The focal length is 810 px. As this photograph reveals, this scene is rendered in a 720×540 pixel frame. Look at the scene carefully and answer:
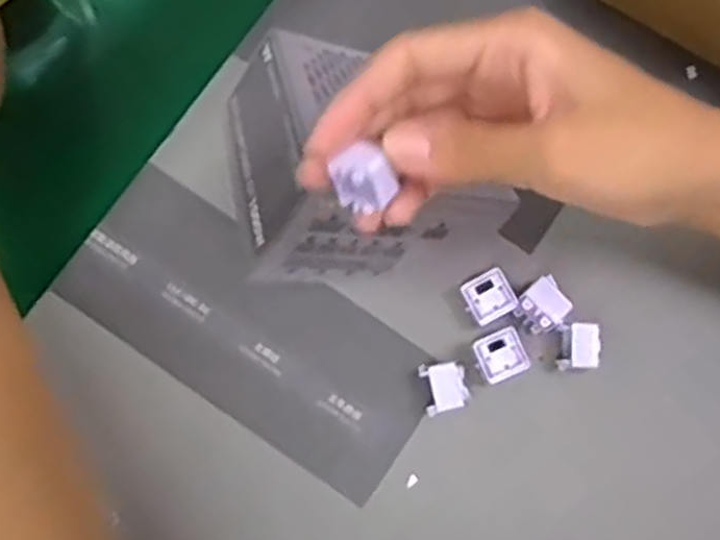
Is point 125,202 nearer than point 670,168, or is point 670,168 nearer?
point 670,168

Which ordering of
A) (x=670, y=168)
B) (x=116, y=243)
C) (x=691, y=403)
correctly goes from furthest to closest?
(x=116, y=243)
(x=691, y=403)
(x=670, y=168)

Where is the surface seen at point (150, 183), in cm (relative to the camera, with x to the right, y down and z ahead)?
(-9.5, -4.0, 38.4)

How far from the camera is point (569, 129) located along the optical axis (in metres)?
0.256

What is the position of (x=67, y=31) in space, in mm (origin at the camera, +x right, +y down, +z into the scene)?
(-158, -130, 459)

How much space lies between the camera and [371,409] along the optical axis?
362 millimetres

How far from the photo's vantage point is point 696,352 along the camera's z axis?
0.347m

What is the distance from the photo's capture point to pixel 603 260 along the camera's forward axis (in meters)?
0.357

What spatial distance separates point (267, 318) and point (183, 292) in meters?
0.039

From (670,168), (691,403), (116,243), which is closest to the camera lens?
(670,168)

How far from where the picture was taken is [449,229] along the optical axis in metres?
0.370

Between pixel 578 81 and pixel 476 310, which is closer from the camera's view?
pixel 578 81

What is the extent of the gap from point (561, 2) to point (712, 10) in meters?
0.079

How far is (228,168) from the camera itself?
381mm

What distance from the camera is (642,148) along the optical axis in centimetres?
25.9

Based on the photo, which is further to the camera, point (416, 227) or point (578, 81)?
point (416, 227)

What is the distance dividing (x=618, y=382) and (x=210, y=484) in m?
0.186

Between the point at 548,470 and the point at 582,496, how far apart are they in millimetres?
18

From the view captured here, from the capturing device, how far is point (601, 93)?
0.260m

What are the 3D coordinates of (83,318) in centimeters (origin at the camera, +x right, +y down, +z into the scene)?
(-12.1, 2.1, 37.9)

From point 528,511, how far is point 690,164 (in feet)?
0.561

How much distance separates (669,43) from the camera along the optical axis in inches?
14.76

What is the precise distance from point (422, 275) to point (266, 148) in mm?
94
